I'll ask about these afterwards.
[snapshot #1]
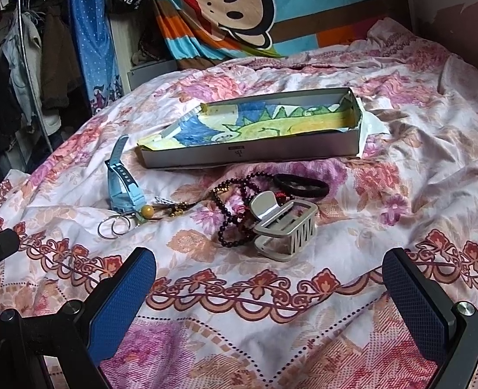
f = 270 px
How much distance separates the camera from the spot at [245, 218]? About 28.3 cm
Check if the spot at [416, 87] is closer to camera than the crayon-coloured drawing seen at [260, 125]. No
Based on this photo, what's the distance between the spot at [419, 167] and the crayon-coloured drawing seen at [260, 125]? About 29.4 cm
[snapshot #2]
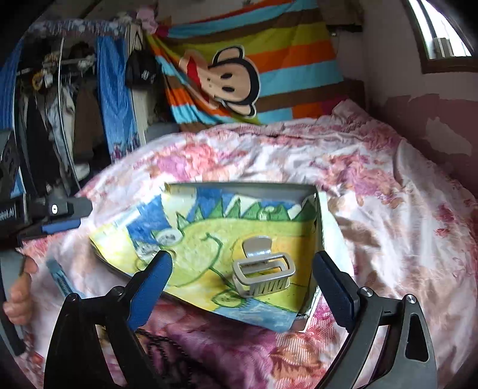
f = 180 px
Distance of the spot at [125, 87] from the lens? About 95.6 cm
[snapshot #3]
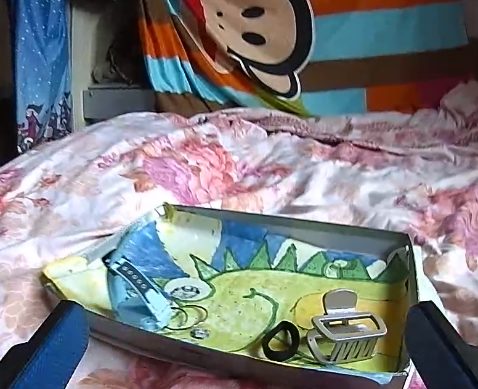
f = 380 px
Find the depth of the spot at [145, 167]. About 64.1 cm
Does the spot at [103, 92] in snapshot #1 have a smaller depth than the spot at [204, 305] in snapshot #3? No
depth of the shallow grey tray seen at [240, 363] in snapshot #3 About 26.6 cm
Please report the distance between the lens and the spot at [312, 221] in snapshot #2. About 25.8 cm
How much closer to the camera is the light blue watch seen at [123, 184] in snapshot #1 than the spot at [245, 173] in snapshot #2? 17.8 cm
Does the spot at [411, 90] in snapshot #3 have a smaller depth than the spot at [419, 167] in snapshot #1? No
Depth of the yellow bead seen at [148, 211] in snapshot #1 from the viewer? About 33.7 cm
